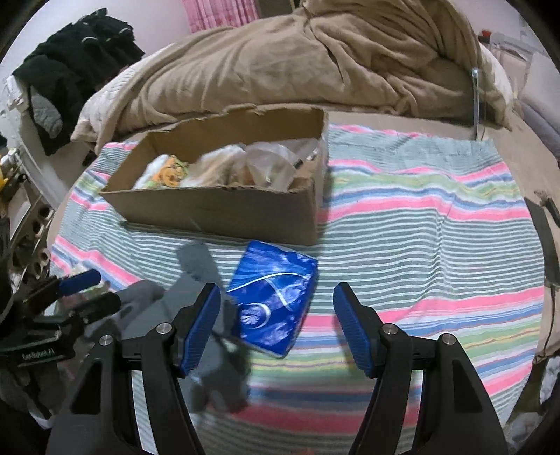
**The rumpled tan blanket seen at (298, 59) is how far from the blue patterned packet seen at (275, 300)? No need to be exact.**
44 cm

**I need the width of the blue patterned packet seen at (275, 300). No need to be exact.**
6 cm

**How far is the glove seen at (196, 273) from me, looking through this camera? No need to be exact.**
17 cm

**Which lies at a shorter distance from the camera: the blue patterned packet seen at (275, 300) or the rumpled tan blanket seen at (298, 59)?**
the blue patterned packet

